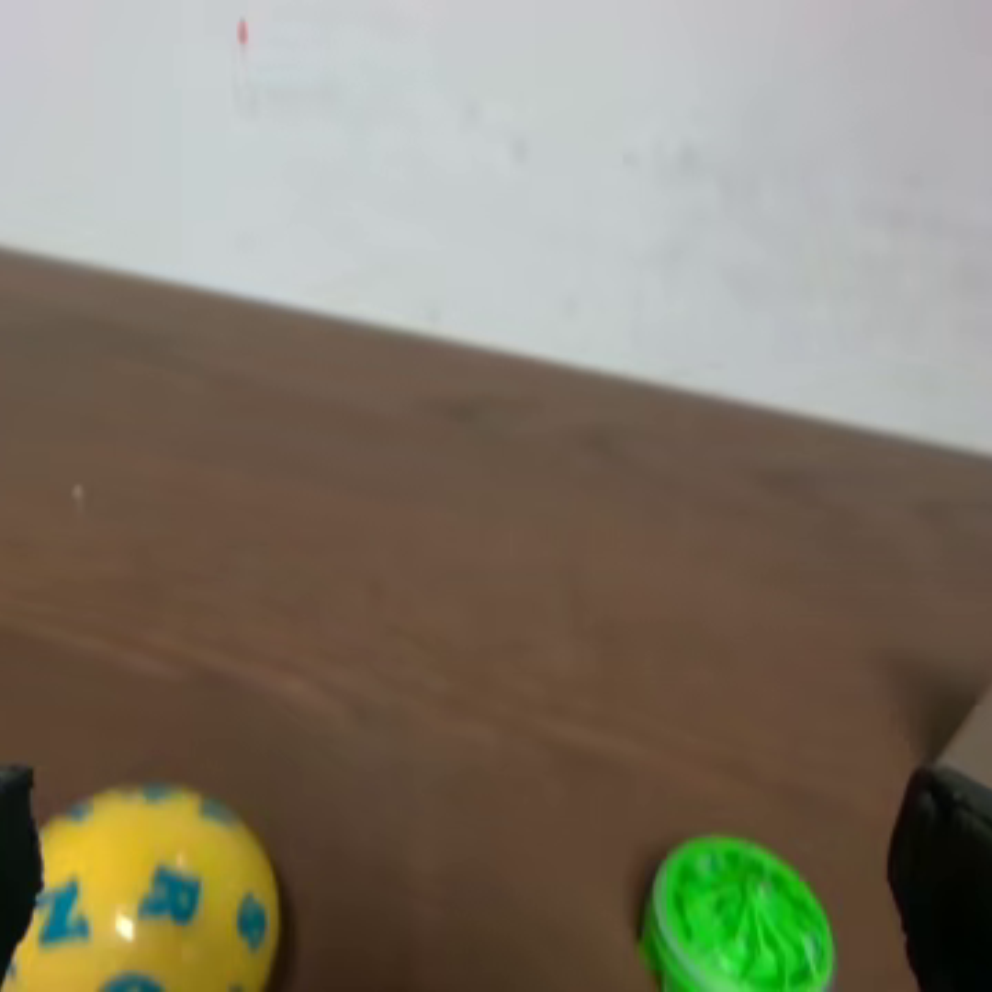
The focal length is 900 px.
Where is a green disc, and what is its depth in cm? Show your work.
Position in the image: (737, 932)
Opposite edges: (648, 914), (822, 914)
Apparent span = 822 − 648 = 174 px
Physical span ≈ 5.0 cm
Distance from the camera = focal length × physical span ÷ apparent span = 900 × 5.0 ÷ 174 = 25.9 cm
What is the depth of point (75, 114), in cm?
56.0
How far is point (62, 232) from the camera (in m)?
0.605
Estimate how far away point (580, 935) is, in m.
0.268
